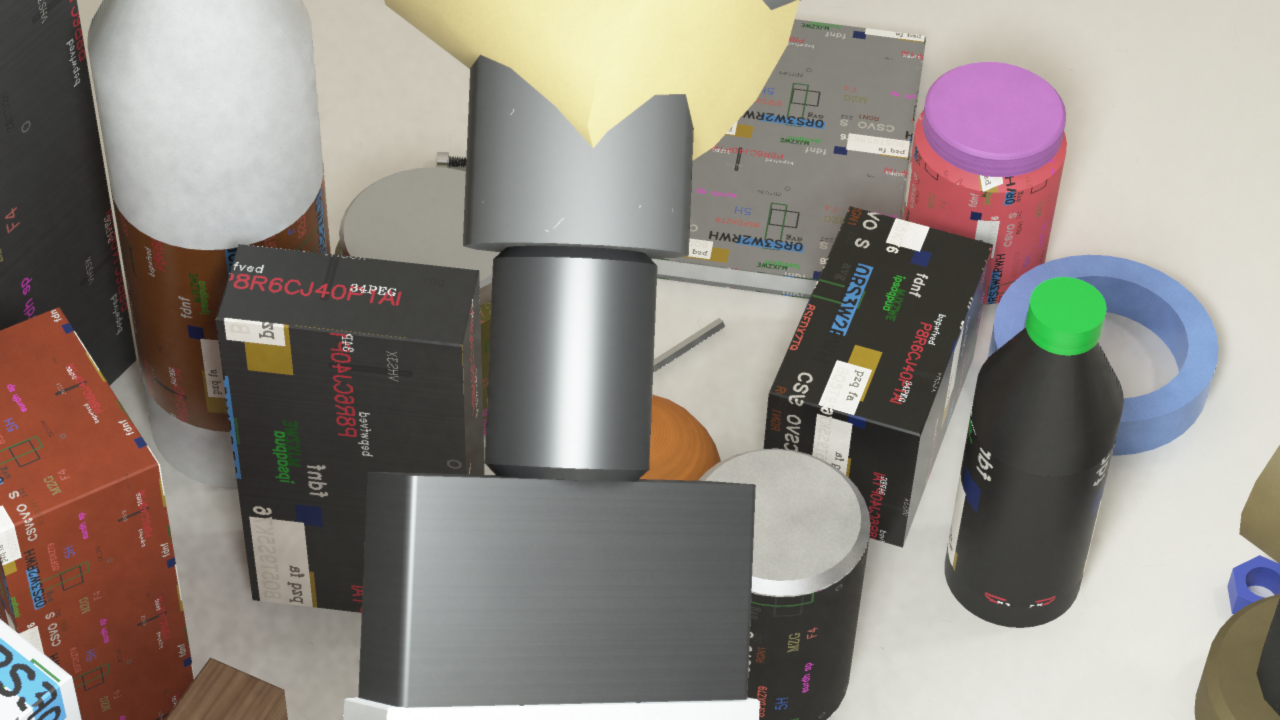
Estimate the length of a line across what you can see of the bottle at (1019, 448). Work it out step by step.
Actual size: about 5.9 cm
Endpoints: (966, 438), (1109, 465)
Size in the image = sqrt((1109 - 966)^2 + (465 - 438)^2) = 146 px
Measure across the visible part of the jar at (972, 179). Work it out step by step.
Actual size: about 6.9 cm
Endpoints: (910, 167), (1057, 196)
Size in the image = sqrt((1057 - 910)^2 + (196 - 167)^2) = 150 px
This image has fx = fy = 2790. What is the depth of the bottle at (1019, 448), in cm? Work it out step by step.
Depth = focal length * actual size / size in the image = 2790 * 5.9 / 146 = 112.7 cm
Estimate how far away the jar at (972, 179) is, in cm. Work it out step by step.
Depth = focal length * actual size / size in the image = 2790 * 6.9 / 150 = 128.3 cm
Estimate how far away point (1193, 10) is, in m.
1.478
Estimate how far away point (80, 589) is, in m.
1.075
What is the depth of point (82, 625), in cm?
109.1
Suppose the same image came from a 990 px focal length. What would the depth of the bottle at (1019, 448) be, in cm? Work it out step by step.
Depth = focal length * actual size / size in the image = 990 * 5.9 / 146 = 40.0 cm
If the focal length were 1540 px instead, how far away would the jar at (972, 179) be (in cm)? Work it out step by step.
Depth = focal length * actual size / size in the image = 1540 * 6.9 / 150 = 70.8 cm
